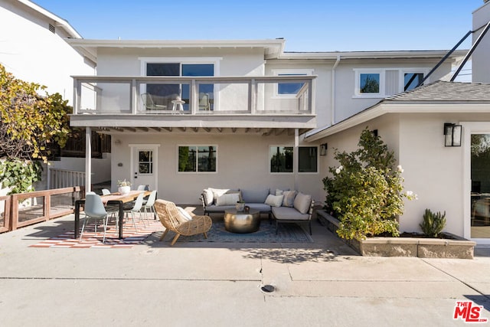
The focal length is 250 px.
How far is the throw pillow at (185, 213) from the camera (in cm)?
523.4
